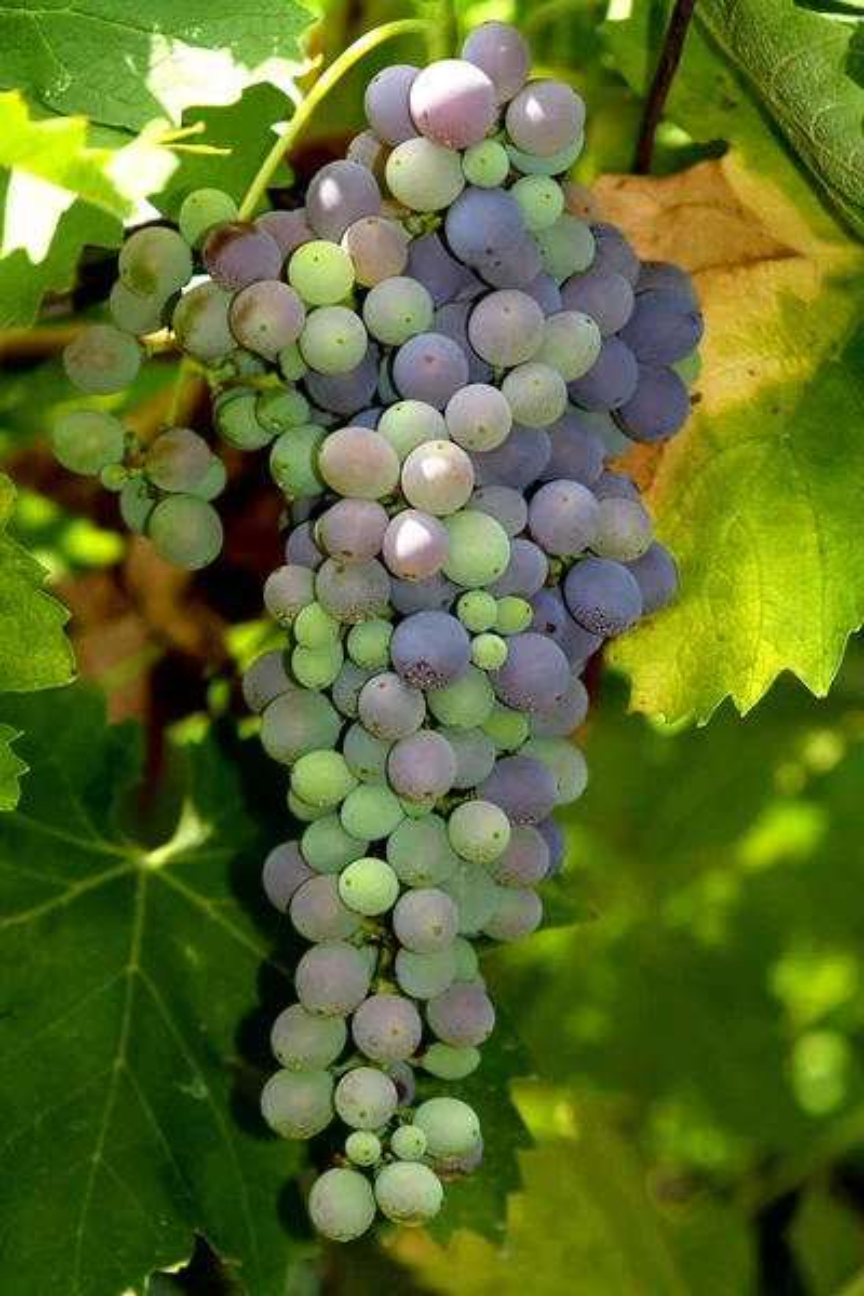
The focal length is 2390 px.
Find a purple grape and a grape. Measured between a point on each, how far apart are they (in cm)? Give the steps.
Purple grape: at (430, 649), depth ≈ 39.4 cm
Grape: at (452, 104), depth ≈ 39.8 cm
Gap in the image plane ≈ 9.1 cm
Depth gap = 39.8 - 39.4 = 0.4 cm
Distance = √(gap in the image plane² + depth gap²) = √(9.1² + 0.4²) = 9.1 cm
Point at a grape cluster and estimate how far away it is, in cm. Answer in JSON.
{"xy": [409, 558], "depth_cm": 39.2}
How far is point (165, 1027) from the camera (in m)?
0.509
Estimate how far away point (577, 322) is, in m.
0.414
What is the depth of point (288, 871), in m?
0.420
